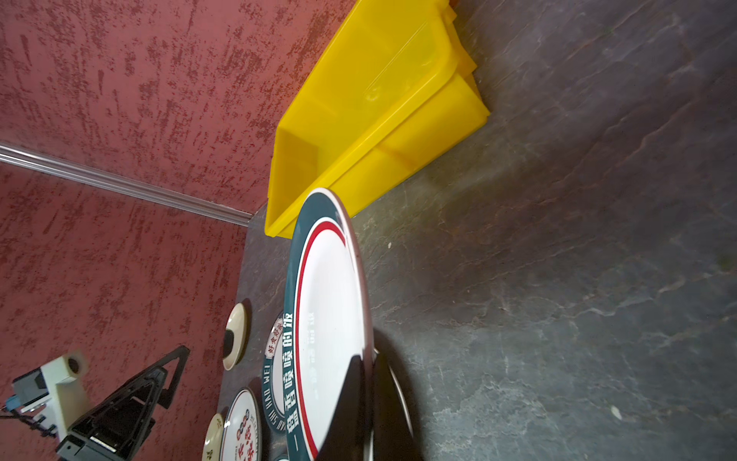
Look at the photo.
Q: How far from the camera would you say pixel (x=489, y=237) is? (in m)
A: About 0.242 m
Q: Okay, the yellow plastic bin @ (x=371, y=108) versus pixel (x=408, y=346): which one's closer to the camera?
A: Pixel (x=408, y=346)
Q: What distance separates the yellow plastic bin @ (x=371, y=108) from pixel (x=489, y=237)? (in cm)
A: About 30.0 cm
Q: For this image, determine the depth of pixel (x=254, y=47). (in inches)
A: About 16.7 in
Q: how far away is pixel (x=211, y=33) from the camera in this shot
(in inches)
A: About 15.9 in
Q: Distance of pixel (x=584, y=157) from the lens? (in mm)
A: About 201 mm
